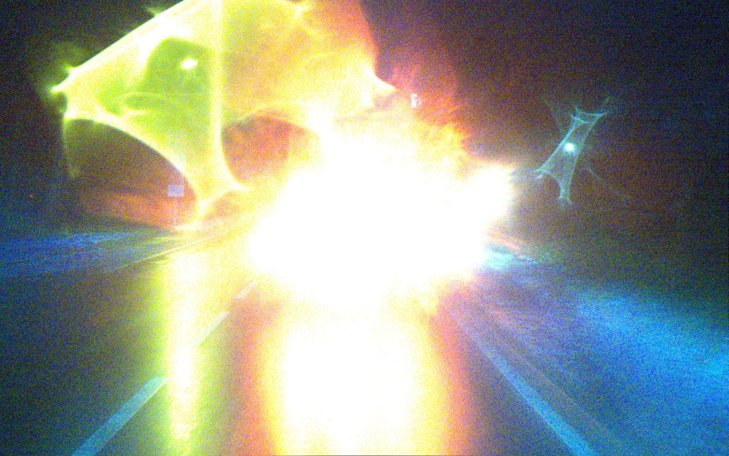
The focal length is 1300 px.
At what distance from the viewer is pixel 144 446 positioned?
8.09 meters

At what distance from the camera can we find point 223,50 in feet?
150

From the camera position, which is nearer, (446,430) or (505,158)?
(446,430)

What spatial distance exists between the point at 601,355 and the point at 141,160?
5342 cm

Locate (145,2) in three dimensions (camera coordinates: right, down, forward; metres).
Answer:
(-7.22, -7.35, 43.50)

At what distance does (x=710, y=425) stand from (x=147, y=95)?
37.5 meters

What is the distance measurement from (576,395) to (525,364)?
2.22m

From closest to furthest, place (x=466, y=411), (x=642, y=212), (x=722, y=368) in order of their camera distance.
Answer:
1. (x=466, y=411)
2. (x=722, y=368)
3. (x=642, y=212)

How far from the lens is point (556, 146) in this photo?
153 feet

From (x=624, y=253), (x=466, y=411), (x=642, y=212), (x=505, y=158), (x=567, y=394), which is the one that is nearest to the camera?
(x=466, y=411)

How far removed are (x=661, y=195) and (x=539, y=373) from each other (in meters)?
29.2

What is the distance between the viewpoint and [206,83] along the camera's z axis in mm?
47864

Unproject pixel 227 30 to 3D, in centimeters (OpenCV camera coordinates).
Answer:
(-461, -655, 4463)

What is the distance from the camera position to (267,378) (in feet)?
36.5

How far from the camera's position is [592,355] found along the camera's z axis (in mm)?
12272

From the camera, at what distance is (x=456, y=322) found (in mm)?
16818

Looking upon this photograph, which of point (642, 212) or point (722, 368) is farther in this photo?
point (642, 212)

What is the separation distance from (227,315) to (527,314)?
3.75 m

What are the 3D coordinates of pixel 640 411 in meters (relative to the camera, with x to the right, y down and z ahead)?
(1.94, 1.30, 9.06)

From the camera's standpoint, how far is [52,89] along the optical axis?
4320cm

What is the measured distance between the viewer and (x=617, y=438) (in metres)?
8.17

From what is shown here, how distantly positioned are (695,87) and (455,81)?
3060cm

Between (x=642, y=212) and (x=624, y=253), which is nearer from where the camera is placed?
(x=624, y=253)
